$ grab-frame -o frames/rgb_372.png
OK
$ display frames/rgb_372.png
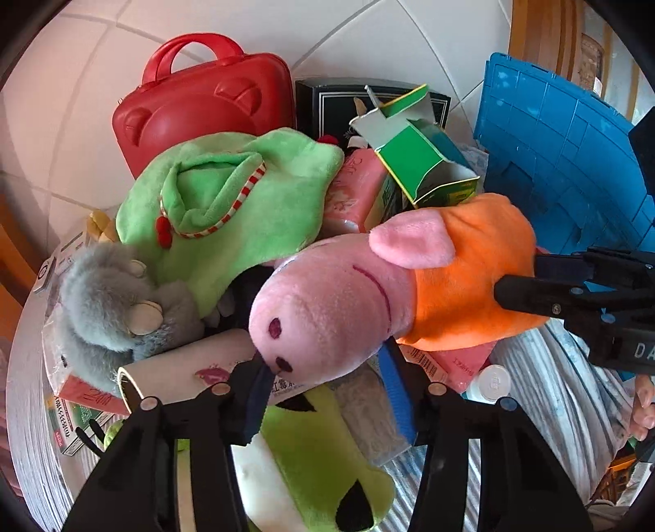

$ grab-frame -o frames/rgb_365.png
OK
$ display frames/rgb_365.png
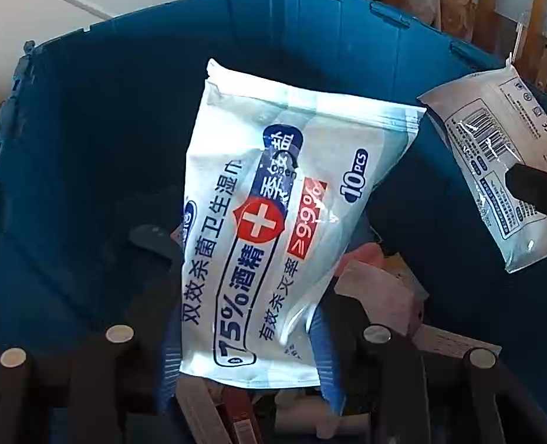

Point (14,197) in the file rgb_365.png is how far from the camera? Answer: 187 mm
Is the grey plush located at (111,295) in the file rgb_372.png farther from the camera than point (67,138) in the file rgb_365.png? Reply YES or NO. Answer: NO
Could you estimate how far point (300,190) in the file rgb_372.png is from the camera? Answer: 175 mm
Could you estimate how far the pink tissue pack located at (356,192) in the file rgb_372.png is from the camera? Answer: 183 mm
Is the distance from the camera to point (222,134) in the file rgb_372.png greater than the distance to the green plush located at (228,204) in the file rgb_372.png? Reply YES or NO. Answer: YES
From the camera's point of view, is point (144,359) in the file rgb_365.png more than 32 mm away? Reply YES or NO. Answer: YES
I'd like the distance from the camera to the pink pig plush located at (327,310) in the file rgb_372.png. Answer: 87 mm
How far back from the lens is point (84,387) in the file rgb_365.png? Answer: 59 mm
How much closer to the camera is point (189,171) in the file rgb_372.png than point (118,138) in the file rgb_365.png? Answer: 310 mm
